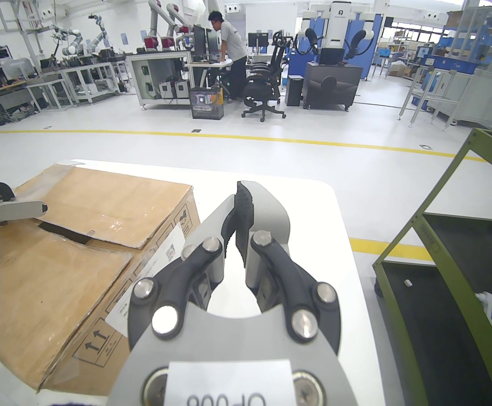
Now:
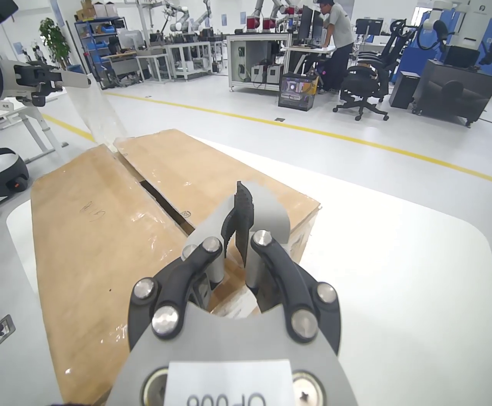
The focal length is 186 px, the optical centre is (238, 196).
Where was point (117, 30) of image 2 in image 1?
[1, 60]
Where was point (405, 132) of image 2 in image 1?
[302, 125]
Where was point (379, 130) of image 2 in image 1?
[281, 127]
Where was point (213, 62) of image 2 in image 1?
[119, 82]
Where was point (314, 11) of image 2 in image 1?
[206, 29]
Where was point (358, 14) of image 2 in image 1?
[250, 28]
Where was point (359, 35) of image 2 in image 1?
[253, 47]
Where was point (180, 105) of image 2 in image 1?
[87, 132]
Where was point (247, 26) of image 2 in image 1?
[146, 46]
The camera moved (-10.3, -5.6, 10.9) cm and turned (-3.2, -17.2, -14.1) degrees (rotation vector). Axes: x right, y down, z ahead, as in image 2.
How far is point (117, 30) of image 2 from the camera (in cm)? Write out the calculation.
Match in image 1: (1, 60)
Lens distortion: too large to triangulate
Depth by eye ≈ 391.2 cm
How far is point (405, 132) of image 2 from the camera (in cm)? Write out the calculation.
Match in image 1: (302, 125)
Lens distortion: too large to triangulate
Depth by eye ≈ 201.5 cm
